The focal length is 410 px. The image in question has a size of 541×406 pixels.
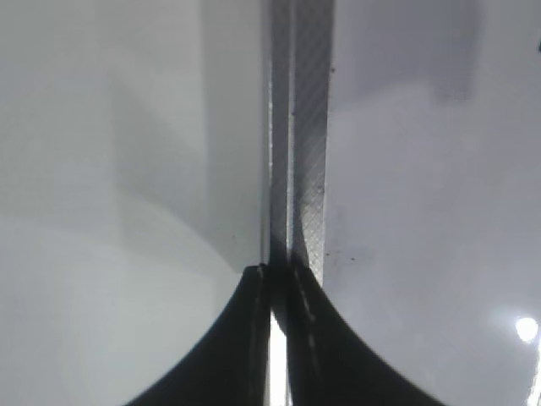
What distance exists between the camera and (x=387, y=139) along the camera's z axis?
0.371 feet

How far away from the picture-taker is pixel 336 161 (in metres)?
0.11

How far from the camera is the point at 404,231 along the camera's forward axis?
133 mm

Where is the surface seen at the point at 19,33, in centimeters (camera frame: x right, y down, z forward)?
(-6.3, -3.9, 10.4)

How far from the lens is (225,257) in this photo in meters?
0.13

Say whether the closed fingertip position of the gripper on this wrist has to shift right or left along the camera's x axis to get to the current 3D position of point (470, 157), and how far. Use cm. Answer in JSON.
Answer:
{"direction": "right", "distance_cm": 5.3}

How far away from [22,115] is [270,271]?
0.256 ft

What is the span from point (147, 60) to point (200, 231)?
0.162 ft

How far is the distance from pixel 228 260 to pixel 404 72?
0.07 meters

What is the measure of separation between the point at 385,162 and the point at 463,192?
2.6 centimetres

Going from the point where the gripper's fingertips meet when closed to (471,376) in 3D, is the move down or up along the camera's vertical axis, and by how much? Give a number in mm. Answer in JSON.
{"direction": "down", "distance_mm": 36}

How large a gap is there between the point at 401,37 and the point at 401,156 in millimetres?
31

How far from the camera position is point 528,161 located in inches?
4.73

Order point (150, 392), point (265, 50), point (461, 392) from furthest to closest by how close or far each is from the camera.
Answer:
point (461, 392)
point (265, 50)
point (150, 392)

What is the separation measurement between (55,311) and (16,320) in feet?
0.04

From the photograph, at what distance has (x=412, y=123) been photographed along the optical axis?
11.2cm

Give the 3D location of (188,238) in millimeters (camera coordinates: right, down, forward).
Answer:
(-25, 14, 124)

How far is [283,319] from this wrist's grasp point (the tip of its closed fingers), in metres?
0.01

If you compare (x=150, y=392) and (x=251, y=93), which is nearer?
(x=150, y=392)

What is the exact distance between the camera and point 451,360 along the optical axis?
0.15 m

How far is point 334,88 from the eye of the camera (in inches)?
4.16

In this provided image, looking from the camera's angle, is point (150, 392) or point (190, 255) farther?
point (190, 255)

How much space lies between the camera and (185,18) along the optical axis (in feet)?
0.34

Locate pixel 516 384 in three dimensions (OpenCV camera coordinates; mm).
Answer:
(90, 72, 155)

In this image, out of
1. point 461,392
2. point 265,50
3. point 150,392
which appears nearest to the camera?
point 150,392

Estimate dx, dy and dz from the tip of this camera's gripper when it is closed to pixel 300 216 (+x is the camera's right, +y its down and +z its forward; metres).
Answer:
(0.005, -0.026, -0.010)

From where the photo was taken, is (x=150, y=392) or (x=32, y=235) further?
(x=32, y=235)
